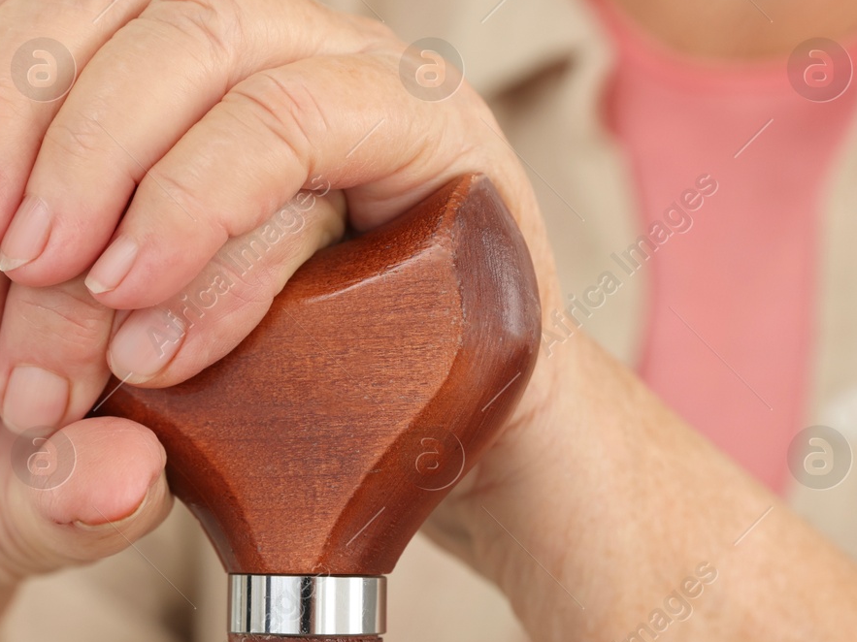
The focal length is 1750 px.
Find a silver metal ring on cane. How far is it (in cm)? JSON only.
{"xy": [307, 605], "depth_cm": 24.8}
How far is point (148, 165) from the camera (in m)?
0.254
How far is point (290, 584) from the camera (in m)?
0.250
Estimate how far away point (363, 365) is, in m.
0.248
